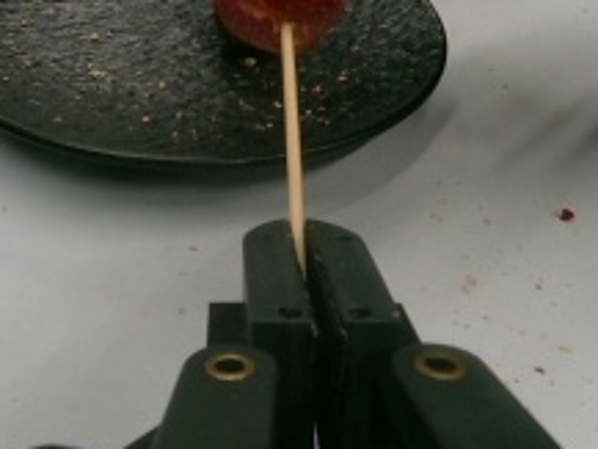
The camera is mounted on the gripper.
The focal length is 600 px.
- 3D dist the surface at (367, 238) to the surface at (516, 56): 6.0 inches
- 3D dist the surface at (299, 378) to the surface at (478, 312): 4.4 inches
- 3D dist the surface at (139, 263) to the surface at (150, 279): 0.3 inches
